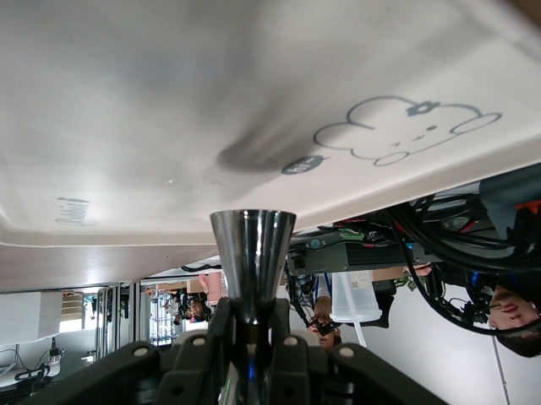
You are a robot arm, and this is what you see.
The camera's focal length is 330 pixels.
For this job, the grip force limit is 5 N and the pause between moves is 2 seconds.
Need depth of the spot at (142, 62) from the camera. Approx. 0.079 metres.
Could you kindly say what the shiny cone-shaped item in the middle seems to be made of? It seems to be made of polished metal.
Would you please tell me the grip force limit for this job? The grip force limit is 5 N.
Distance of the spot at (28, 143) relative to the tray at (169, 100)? Approx. 0.059 metres.
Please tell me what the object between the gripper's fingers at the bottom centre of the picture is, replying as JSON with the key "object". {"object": "shiny metal cone-shaped cup"}
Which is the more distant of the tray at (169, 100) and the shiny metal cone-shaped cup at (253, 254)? The shiny metal cone-shaped cup.
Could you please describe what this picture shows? An upside-down view of a busy indoor room shows a black gripper around a shiny metal cone-shaped cup, next to a pale surface with a cartoon animal drawing, with people and cables in the background.
